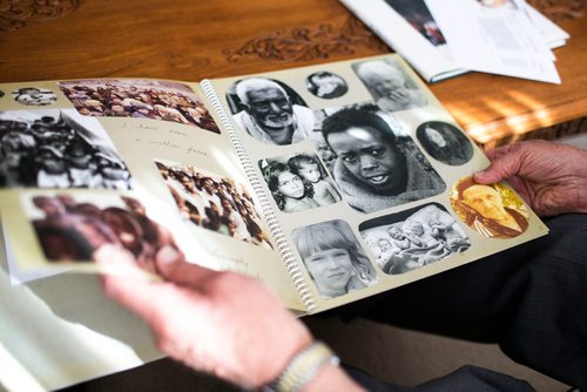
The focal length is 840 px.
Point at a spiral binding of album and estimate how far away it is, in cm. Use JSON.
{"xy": [261, 198], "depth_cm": 79.8}
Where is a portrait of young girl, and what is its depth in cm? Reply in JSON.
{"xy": [334, 258], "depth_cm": 77.9}
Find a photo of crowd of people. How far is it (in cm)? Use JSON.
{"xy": [139, 101], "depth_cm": 80.8}
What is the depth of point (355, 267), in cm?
78.1
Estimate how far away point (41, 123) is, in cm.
73.1
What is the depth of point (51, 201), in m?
0.67
